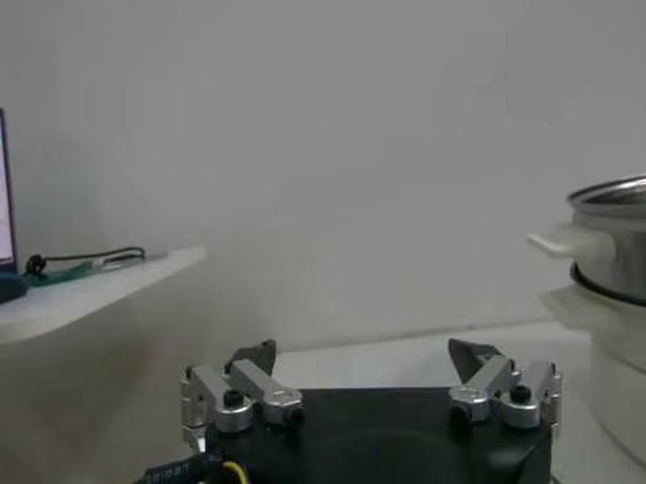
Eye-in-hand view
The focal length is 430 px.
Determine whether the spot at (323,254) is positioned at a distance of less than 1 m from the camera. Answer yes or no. Yes.
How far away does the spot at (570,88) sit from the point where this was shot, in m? 0.612 m.
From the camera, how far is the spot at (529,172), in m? 0.641 m.
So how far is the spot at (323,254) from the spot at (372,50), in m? 0.328 m.
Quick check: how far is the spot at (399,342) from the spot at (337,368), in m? 0.119 m.
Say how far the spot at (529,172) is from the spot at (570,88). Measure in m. 0.131 m.
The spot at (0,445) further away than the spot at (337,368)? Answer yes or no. Yes.
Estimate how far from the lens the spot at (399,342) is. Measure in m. 0.692 m.
